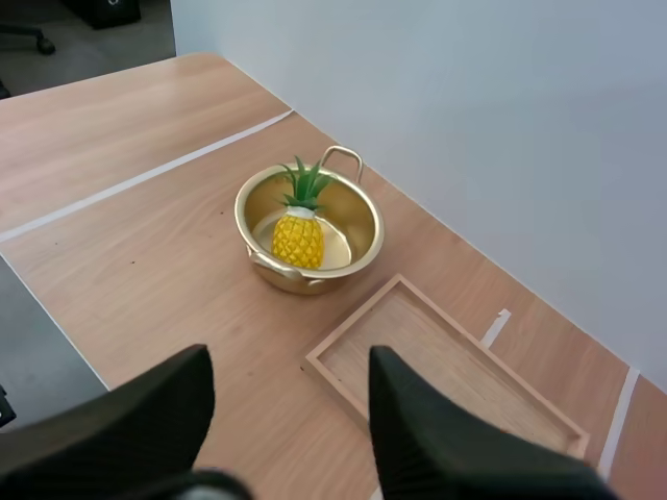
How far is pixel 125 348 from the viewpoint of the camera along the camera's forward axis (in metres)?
0.379

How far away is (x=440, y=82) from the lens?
48.4 centimetres

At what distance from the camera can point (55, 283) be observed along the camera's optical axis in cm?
40.0

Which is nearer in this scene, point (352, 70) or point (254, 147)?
point (352, 70)

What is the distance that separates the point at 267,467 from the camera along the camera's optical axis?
0.347m

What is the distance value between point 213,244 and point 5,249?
0.205 meters

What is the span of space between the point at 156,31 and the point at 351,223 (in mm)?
2167

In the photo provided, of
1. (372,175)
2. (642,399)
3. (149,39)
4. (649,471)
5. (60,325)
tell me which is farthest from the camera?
(149,39)

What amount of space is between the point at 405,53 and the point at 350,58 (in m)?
0.088

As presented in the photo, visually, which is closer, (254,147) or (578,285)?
(578,285)

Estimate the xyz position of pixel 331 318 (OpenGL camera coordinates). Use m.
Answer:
(-0.005, -0.072, -0.451)

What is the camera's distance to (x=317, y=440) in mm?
370

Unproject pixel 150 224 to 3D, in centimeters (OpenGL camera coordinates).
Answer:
(-21.7, 3.4, -47.1)

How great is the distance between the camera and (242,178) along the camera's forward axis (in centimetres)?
55.1

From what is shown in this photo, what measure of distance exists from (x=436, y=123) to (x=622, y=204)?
22.9 centimetres

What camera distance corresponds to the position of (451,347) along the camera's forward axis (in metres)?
0.454

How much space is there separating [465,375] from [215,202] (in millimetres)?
363

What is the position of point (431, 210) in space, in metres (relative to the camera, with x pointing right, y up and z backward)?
(0.140, 0.063, -0.593)

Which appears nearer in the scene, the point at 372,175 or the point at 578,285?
the point at 578,285

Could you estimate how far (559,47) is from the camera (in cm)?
38.7

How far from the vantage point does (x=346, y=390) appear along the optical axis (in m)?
0.381

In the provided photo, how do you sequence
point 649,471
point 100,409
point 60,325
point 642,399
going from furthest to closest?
point 642,399
point 649,471
point 60,325
point 100,409

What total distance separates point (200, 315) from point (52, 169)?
27.2 cm
